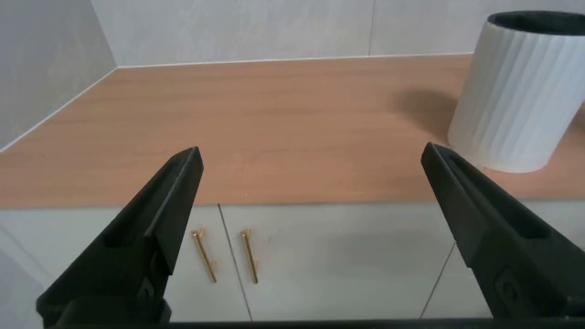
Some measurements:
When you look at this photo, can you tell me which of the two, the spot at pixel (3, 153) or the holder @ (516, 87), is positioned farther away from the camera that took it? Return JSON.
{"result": "spot at pixel (3, 153)"}
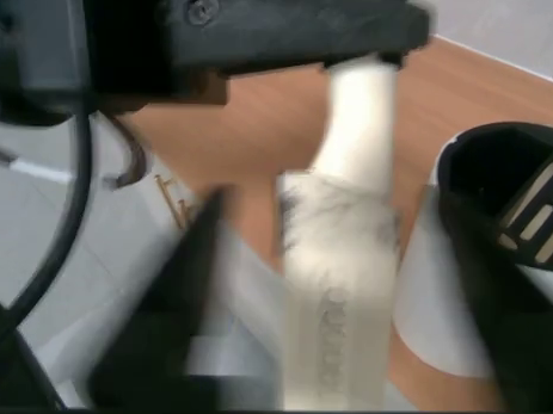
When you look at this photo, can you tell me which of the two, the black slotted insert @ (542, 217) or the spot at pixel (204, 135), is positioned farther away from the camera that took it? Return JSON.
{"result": "spot at pixel (204, 135)"}
